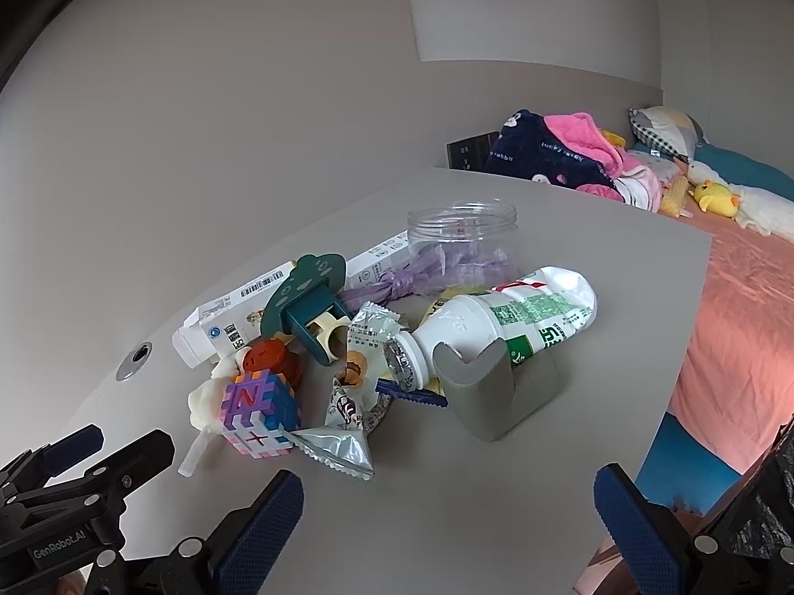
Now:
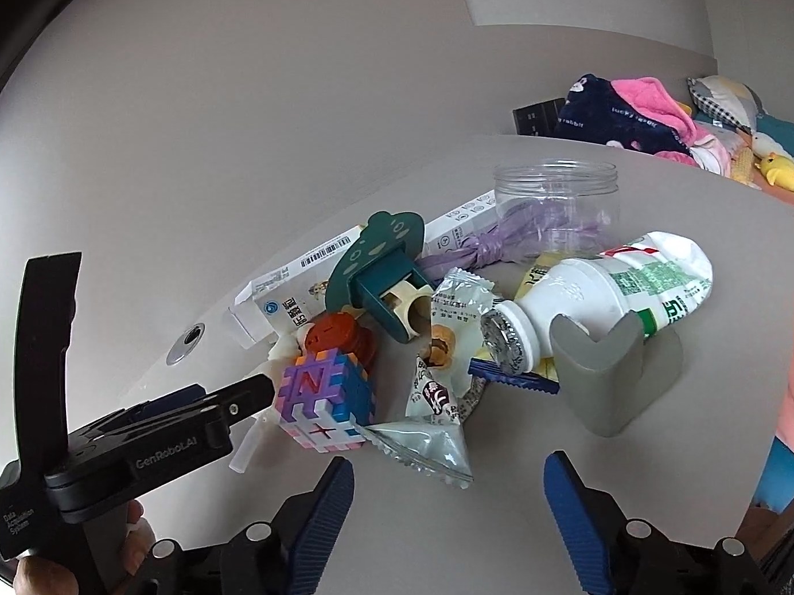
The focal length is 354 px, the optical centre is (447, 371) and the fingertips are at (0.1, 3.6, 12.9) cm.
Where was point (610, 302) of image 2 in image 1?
[488, 331]
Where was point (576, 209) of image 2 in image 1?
[479, 248]
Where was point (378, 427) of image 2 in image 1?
[300, 432]
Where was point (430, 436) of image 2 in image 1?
[340, 439]
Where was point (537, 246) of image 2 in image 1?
[443, 281]
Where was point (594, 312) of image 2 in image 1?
[472, 340]
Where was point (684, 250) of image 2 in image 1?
[571, 283]
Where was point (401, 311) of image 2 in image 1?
[323, 338]
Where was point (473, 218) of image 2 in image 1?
[391, 255]
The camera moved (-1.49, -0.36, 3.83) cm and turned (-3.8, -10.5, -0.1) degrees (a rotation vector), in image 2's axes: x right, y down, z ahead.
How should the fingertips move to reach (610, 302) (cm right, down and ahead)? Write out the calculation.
In image 1: (488, 331)
Lens distortion: too large to triangulate
Depth: about 13.5 cm
Right of the camera: about 6.8 cm
Down from the camera: about -2.9 cm
From the fingertips = (right, down, depth) - fingertips = (6.8, -2.9, 13.5) - (0.1, 3.6, 12.9) = (6.7, -6.5, 0.6) cm
If I closed now, would that point be between the fingertips? no
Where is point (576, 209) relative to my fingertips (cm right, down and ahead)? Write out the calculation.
In image 1: (479, 248)
Lens distortion: too large to triangulate
Depth: about 18.6 cm
Right of the camera: about 7.7 cm
Down from the camera: about -9.8 cm
From the fingertips = (right, down, depth) - fingertips = (7.7, -9.8, 18.6) - (0.1, 3.6, 12.9) = (7.6, -13.4, 5.7) cm
If I closed now, would that point be between the fingertips? no
